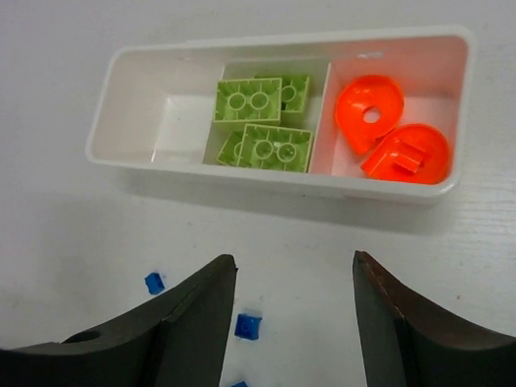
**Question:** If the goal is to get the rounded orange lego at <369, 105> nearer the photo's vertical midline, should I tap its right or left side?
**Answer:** right

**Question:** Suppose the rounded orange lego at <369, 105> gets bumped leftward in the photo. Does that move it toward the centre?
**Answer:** yes

